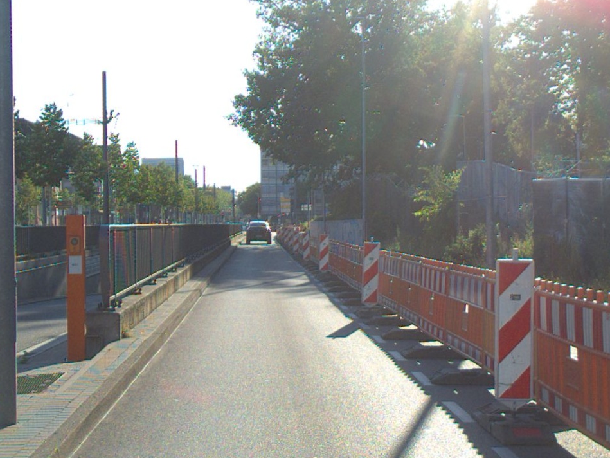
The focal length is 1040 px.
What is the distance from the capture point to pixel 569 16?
50771 millimetres

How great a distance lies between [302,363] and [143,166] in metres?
63.8

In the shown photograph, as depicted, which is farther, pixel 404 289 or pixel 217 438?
pixel 404 289

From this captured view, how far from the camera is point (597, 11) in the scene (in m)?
51.2

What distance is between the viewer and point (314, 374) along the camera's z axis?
35.7 ft

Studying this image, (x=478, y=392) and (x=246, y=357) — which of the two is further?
(x=246, y=357)

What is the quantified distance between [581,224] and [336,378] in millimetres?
12046

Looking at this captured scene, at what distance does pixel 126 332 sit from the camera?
12.8m

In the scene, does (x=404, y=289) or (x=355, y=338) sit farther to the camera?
(x=404, y=289)

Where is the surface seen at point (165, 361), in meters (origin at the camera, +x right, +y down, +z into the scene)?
(-1.56, 1.41, 11.61)

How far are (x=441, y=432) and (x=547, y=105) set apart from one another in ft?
153

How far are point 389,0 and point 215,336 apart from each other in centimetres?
5903

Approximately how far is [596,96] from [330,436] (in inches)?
1984

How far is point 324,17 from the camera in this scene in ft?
229

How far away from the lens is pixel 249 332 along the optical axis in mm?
15264

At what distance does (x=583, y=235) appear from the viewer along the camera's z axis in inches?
831

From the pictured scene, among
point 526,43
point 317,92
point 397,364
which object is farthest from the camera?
point 317,92

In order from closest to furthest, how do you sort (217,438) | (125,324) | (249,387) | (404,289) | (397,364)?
(217,438), (249,387), (397,364), (125,324), (404,289)

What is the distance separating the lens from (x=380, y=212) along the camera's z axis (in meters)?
53.7

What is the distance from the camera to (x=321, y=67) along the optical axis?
217ft

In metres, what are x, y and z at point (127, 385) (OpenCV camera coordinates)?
(-1.65, 1.38, 9.61)

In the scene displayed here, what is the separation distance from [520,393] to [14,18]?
4.64 metres

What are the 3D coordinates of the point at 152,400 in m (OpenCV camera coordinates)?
(-1.34, 1.43, 9.12)
